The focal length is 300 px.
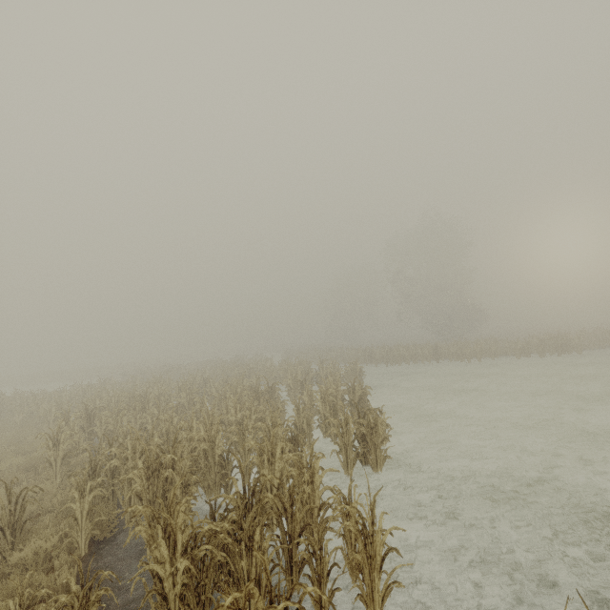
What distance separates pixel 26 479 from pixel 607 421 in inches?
768

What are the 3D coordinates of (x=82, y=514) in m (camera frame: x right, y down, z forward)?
(-4.35, 4.09, 5.96)

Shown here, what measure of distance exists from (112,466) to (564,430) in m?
14.0

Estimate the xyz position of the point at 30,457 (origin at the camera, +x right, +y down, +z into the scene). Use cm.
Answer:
(-881, 492, 980)

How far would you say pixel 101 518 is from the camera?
5.91m

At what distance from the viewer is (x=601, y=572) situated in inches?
187

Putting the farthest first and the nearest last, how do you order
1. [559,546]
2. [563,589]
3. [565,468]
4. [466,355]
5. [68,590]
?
1. [466,355]
2. [565,468]
3. [559,546]
4. [68,590]
5. [563,589]

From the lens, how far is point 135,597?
4840 millimetres

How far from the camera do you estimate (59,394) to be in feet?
59.7

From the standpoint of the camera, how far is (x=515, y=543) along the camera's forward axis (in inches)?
216

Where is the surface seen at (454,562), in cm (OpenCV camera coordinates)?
(251, 434, 514)

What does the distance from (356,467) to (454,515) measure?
3009 mm

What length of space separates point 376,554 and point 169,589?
2655 mm

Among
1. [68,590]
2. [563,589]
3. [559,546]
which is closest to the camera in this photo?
[563,589]

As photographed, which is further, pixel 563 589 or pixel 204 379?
pixel 204 379

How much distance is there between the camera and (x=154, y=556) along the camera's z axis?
406 cm

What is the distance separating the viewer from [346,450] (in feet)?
27.0

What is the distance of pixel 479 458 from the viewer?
8898 mm

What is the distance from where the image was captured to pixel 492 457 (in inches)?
350

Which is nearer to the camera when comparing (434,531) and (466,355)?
(434,531)

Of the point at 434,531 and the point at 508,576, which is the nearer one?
the point at 508,576

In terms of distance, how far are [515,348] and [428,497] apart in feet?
78.4
